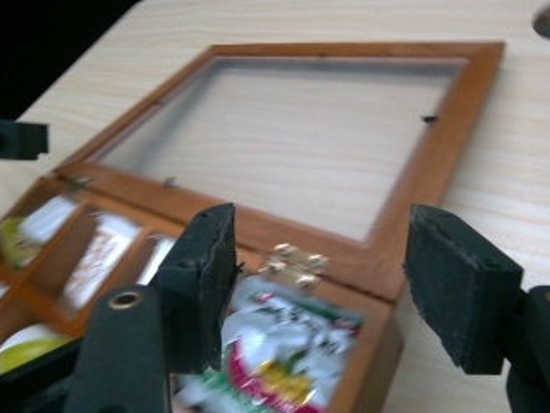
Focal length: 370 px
A string stretched from the surface at 317,136 to the surface at 231,105 would measure 0.097 m.
Looking through the camera, the surface at 231,105 is about 0.321 m away.
The distance from the camera to the surface at 256,24 is 0.388 m.
Between the surface at 519,322 and the surface at 246,98, the nearer to the camera turns out to be the surface at 519,322.
Of the surface at 382,23 and the surface at 317,136, the lower depth value goes to the surface at 317,136.
The surface at 540,35 has a depth from the camera of 0.239 m.
In the real scene, the surface at 540,35 and the surface at 246,98 are separated by 0.217 m, point to point.
